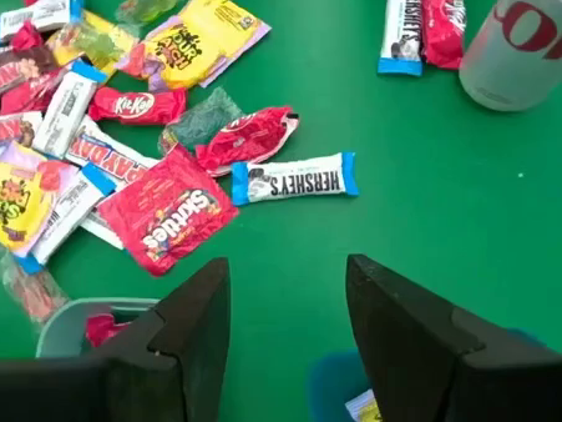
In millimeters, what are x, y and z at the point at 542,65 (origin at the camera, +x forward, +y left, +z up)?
(267, -164, 91)

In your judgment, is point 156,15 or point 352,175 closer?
point 352,175

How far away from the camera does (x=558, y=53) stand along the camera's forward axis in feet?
0.839

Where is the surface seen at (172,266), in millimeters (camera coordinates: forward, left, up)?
(301, 82, -42)

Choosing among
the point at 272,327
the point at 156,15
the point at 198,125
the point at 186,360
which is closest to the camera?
the point at 186,360

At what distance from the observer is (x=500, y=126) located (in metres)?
0.324

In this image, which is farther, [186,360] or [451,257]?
[451,257]

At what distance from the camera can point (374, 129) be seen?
328 millimetres

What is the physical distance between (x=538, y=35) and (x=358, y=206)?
14.9 centimetres

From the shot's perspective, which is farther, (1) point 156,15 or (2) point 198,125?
(1) point 156,15

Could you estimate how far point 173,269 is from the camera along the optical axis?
0.987 ft

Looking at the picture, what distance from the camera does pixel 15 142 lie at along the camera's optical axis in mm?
309

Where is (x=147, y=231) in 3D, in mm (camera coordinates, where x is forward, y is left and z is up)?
(299, 101, -16)

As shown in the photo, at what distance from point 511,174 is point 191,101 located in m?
0.257

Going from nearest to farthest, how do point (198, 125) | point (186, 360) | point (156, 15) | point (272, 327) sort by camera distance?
point (186, 360)
point (272, 327)
point (198, 125)
point (156, 15)

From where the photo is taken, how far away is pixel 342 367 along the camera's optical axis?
275 mm

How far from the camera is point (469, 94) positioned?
332 millimetres

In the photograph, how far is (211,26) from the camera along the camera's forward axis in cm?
35.3

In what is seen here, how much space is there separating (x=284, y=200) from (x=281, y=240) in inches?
1.23

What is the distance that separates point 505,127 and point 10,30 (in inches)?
17.07

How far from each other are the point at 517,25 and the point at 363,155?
12.4 centimetres

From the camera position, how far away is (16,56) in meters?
0.333

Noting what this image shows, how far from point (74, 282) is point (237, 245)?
0.427 feet
